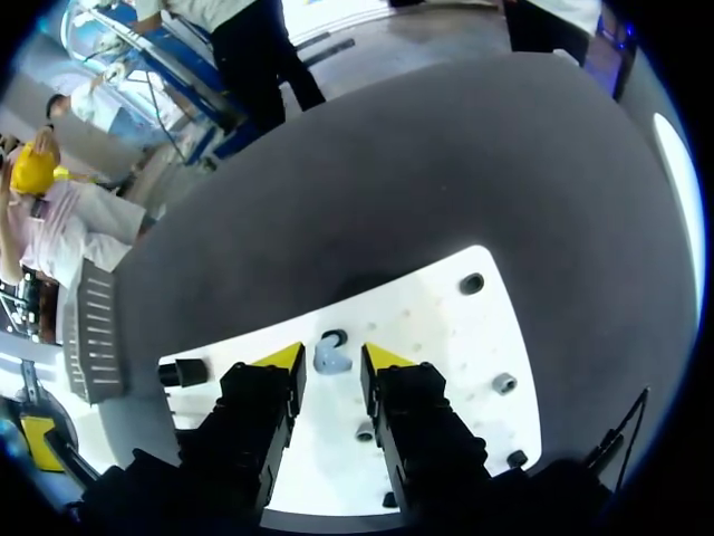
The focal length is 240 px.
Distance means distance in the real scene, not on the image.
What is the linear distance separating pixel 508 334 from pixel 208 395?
0.22m

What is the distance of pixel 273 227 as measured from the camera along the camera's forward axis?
171 millimetres

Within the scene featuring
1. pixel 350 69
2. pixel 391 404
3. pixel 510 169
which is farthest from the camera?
pixel 350 69

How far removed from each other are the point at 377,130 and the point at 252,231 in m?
0.13

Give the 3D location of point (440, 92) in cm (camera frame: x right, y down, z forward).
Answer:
(8.6, -15.0, 15.8)

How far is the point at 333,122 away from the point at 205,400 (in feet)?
0.86

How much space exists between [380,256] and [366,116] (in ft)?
0.41

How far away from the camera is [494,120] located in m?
0.14

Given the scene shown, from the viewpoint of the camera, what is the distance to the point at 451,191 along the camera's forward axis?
0.14 meters

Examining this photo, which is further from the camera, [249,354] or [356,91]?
[356,91]

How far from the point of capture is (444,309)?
4.57 inches

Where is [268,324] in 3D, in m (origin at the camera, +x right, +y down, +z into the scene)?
(-0.051, 0.043, 0.152)

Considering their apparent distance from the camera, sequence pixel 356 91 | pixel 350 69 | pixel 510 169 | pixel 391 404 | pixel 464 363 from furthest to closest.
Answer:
pixel 350 69 → pixel 356 91 → pixel 510 169 → pixel 464 363 → pixel 391 404

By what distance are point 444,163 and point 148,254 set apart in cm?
34.1

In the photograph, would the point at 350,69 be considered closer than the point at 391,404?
No

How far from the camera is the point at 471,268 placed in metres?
0.12

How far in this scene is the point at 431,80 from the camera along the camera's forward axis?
0.538ft

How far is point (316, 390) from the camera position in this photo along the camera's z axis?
0.411 ft

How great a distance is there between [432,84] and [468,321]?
8.00 inches

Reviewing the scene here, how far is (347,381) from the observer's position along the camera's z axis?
4.78 inches

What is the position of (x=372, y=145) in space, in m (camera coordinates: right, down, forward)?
(0.022, -0.087, 0.163)

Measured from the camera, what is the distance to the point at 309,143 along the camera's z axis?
0.606 feet

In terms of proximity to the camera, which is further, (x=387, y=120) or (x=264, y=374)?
(x=387, y=120)
